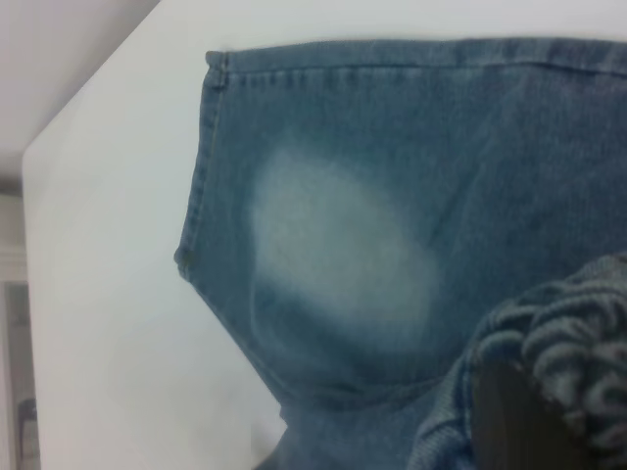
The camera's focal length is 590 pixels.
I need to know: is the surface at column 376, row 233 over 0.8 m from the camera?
no

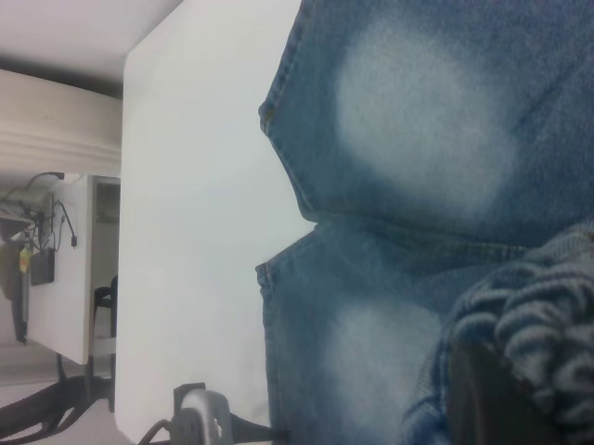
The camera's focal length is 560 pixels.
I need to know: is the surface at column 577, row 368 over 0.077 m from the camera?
yes

